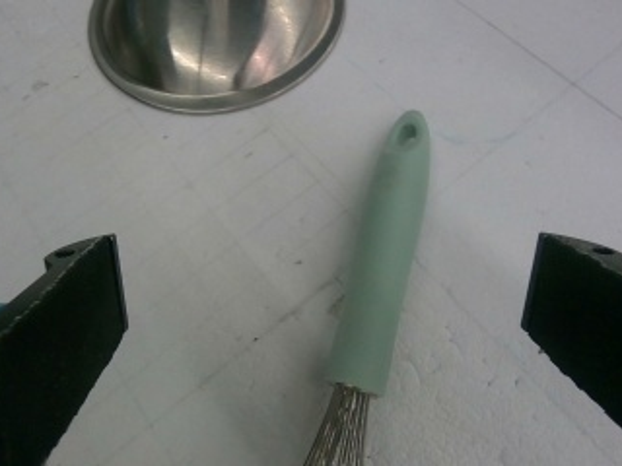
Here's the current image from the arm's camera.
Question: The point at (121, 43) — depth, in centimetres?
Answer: It's 22 centimetres away.

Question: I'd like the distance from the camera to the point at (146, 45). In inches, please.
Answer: Roughly 9 inches from the viewpoint.

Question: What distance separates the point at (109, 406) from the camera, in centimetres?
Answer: 16 centimetres, roughly.

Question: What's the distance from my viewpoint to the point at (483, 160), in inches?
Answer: I'd estimate 8 inches.

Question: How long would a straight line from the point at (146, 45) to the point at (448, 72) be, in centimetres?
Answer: 16 centimetres or so.

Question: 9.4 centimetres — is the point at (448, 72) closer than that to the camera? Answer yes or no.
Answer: no

